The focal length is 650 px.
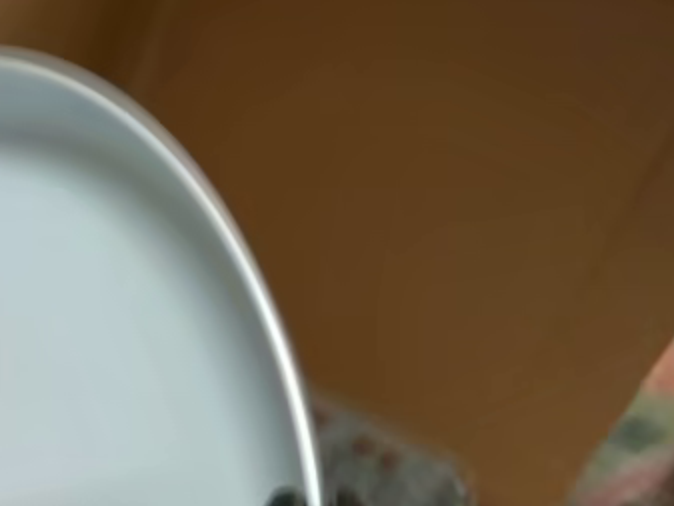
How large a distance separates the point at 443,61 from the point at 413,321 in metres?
0.306

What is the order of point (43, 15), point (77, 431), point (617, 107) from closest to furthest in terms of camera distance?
1. point (77, 431)
2. point (43, 15)
3. point (617, 107)

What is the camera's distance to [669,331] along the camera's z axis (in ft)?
2.587

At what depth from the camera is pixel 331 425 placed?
2.615 ft

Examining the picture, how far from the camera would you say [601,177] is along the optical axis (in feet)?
2.480

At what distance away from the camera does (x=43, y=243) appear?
13.9 centimetres

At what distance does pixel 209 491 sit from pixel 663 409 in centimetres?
268.3

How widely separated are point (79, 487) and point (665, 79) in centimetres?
76.3

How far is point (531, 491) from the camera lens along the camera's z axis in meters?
0.845

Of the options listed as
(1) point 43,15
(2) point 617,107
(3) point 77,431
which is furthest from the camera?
(2) point 617,107

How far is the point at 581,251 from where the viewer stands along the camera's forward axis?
2.540ft

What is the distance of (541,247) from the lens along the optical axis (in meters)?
0.776

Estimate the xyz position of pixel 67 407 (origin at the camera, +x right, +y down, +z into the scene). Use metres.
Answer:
(-0.059, 0.034, 0.138)

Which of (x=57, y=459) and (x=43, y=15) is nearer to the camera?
(x=57, y=459)

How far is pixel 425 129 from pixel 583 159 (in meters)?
0.183

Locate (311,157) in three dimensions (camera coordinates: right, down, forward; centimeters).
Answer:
(-3.1, -11.2, 77.0)

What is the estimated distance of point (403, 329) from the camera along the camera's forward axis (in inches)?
31.85

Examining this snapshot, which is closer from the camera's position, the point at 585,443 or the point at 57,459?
the point at 57,459

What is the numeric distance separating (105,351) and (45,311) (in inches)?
0.63

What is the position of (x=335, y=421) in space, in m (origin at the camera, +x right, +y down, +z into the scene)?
(-0.003, 0.212, 0.807)

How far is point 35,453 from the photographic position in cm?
14.0

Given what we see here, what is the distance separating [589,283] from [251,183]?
42.2 centimetres
